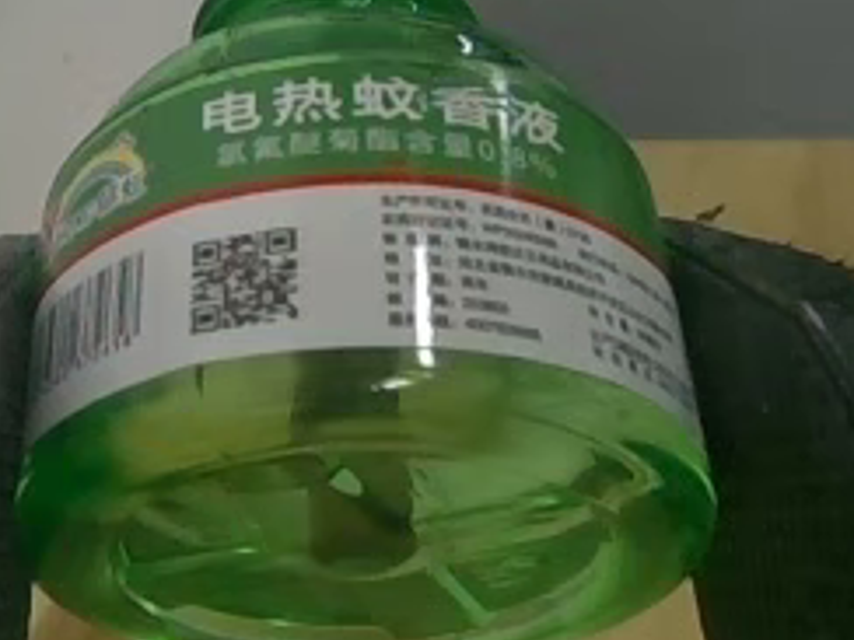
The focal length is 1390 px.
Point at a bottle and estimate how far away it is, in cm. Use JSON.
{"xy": [365, 421], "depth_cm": 7.1}
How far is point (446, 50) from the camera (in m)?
0.08
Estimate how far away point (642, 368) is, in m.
0.08
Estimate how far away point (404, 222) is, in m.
0.07
